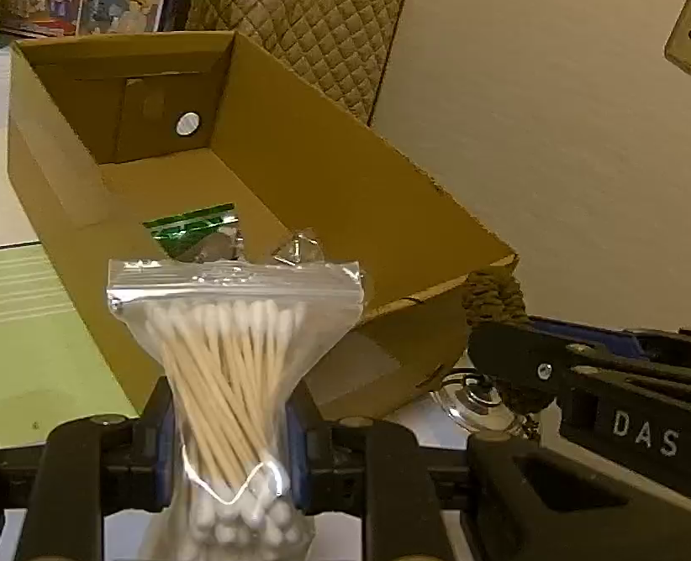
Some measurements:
Q1. Depth of the cotton-swab bag at column 229, row 370 from the viewer?
A1. about 138 mm

Q2. Measure the surface at column 210, row 326 to the cotton-swab bag at column 229, row 370, straight line.
A2. about 14 mm

Q3. Distance of the surface at column 13, row 10 from camera < 300 mm?
A3. no

Q4. From where the camera stands, is the surface at column 354, row 397 or the surface at column 210, row 326 closer?
A4. the surface at column 210, row 326

Q5. How far does the surface at column 269, row 58 sit from the surface at column 13, row 10?
A5. about 390 mm

Q6. What's the z-distance of the surface at column 129, row 414 from the camera?
A6. about 358 mm

Q7. Give the depth of the surface at column 524, row 461 relative to the camera.
A7. about 94 mm

